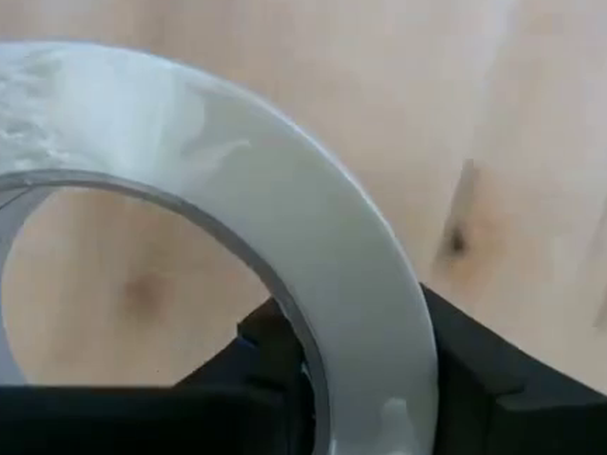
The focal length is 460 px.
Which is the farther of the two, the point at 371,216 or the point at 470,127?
the point at 470,127

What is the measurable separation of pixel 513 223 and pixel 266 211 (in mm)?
102

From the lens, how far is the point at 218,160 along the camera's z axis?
0.217 feet

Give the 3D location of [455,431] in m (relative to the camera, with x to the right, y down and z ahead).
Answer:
(0.023, 0.031, 0.069)

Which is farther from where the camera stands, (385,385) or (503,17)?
(503,17)

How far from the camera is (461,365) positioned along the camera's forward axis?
66mm

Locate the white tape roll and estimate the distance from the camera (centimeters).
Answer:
[307, 249], 6.8 centimeters

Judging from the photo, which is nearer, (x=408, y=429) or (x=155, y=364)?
(x=408, y=429)

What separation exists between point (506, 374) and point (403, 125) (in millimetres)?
98

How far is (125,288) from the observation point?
6.68 inches

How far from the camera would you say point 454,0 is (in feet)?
0.46

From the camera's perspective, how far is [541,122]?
0.14 metres

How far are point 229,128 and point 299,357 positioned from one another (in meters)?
0.04

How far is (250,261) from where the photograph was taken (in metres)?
0.07

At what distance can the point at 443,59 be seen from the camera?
0.14 meters

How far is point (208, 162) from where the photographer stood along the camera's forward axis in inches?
2.60

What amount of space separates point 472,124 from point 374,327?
0.10 meters

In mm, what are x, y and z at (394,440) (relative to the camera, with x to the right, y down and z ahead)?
(14, 34, 72)
